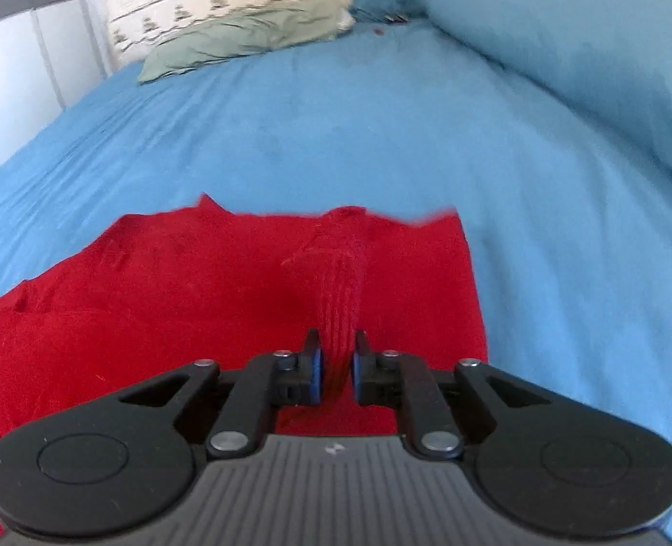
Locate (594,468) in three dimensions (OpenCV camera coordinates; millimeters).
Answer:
(45, 35, 43)

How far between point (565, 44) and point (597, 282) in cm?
32.7

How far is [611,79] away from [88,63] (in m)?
1.77

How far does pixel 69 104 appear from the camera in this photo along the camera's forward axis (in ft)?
3.32

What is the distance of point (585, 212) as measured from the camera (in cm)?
24.0

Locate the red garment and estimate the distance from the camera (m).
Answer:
[175, 303], 0.194 m

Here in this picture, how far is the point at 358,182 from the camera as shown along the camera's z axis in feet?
1.07

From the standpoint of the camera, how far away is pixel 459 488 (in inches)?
1.85

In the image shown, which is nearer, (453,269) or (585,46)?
(453,269)

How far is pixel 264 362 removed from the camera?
0.301 ft

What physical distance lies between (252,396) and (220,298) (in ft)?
0.42

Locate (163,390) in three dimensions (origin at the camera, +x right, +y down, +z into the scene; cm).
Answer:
(-4.3, 2.9, 7.8)

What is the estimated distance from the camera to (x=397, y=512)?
0.04 metres

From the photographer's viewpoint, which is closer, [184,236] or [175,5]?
[184,236]

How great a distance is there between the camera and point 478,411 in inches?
2.77

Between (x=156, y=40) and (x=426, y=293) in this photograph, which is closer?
(x=426, y=293)

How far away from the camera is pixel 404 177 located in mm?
322

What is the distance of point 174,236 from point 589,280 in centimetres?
28.9
